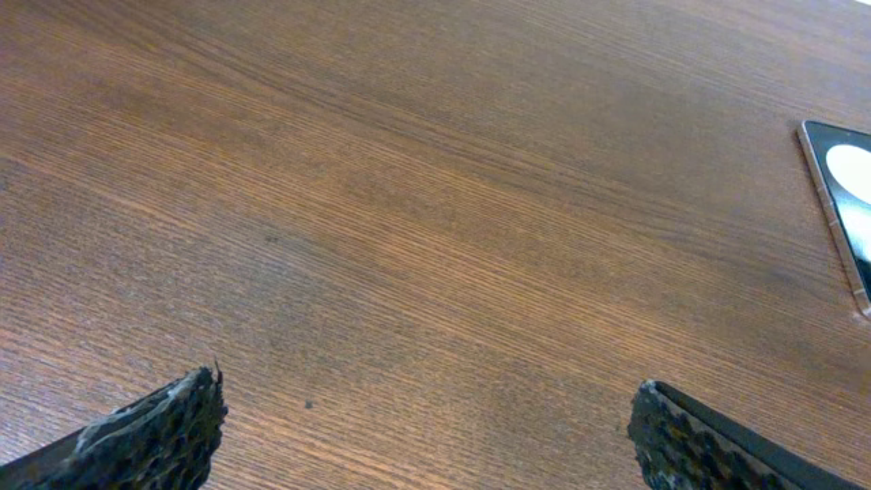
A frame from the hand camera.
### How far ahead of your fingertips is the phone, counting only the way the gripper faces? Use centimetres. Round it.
26 centimetres

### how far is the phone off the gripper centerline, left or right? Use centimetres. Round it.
30 centimetres right

